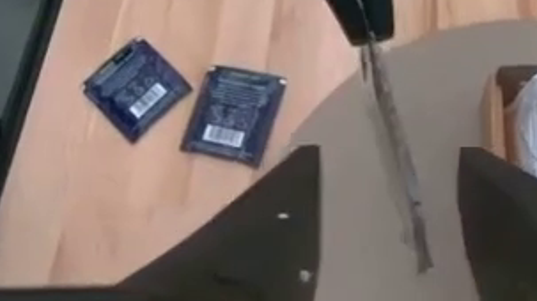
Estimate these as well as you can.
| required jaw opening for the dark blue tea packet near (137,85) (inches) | 2.5 |
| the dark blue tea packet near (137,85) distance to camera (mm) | 468 |
